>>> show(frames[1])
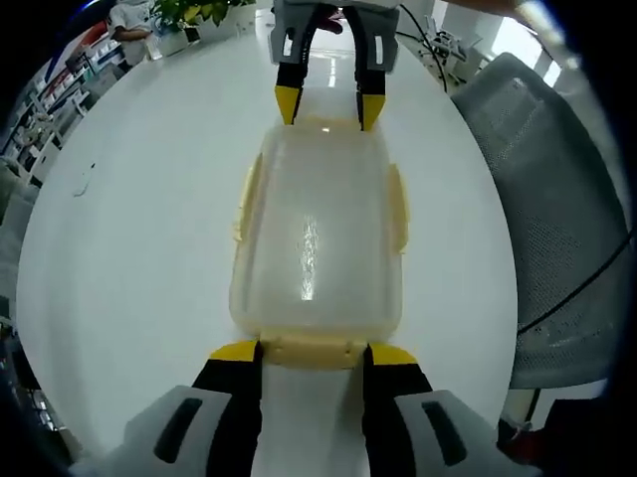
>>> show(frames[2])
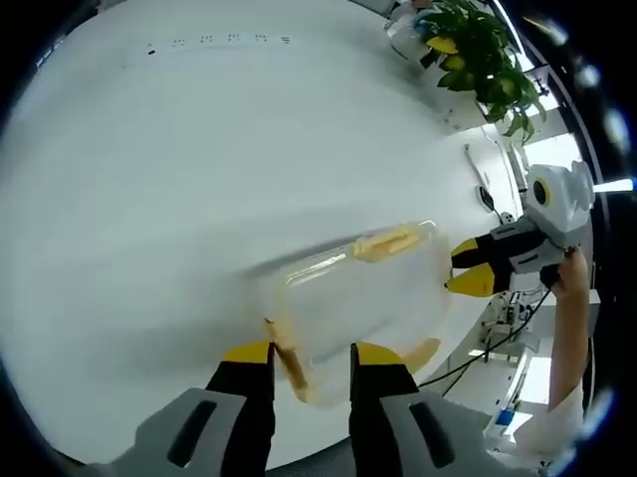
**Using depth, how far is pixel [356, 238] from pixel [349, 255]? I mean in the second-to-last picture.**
1.4 cm.

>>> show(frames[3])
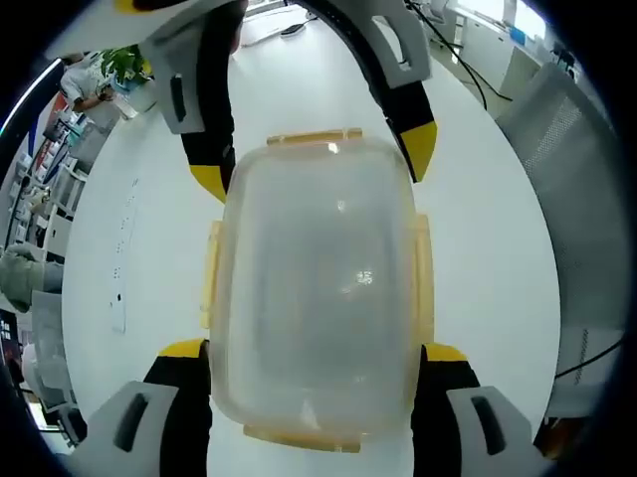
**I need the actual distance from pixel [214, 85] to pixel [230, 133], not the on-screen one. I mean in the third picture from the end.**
15.4 cm.

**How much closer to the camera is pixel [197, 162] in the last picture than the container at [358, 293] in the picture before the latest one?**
11.2 cm.

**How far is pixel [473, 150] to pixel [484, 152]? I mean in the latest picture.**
1.8 cm.

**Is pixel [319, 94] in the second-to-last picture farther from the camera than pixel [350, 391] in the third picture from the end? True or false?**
True.

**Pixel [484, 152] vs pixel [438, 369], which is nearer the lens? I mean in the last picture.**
Pixel [438, 369].

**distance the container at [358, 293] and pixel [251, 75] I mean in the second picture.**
28.5 cm.

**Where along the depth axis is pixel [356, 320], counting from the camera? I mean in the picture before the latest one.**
20.6 cm.

